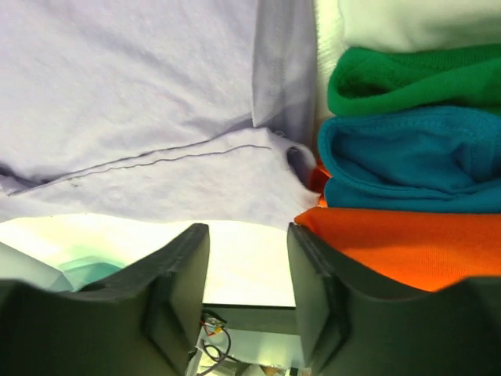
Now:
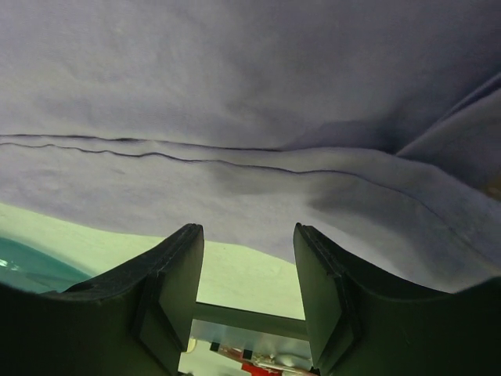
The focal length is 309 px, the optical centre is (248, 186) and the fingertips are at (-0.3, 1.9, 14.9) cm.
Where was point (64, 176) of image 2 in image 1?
[122, 188]
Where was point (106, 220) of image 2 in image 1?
[148, 214]
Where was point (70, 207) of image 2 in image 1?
[127, 209]
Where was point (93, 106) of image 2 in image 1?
[124, 138]
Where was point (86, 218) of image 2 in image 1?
[138, 215]
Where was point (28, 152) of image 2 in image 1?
[101, 176]
